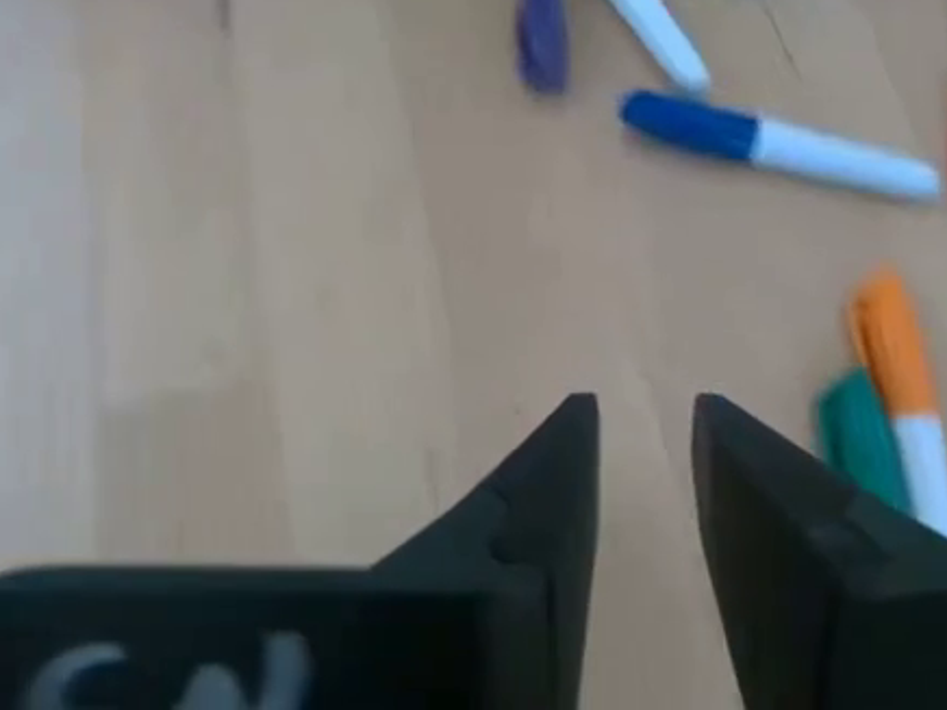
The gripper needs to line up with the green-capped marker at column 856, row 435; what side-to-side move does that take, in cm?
5.6 right
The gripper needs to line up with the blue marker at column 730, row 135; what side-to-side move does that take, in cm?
3.1 right
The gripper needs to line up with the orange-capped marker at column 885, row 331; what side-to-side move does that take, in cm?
6.6 right
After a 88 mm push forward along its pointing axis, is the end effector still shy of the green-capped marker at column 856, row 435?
No
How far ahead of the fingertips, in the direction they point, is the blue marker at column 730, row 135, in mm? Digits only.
103
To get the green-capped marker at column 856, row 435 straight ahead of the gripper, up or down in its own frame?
down
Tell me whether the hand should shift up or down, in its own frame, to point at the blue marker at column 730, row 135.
up
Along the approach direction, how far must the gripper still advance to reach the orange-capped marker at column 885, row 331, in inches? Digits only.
2.7
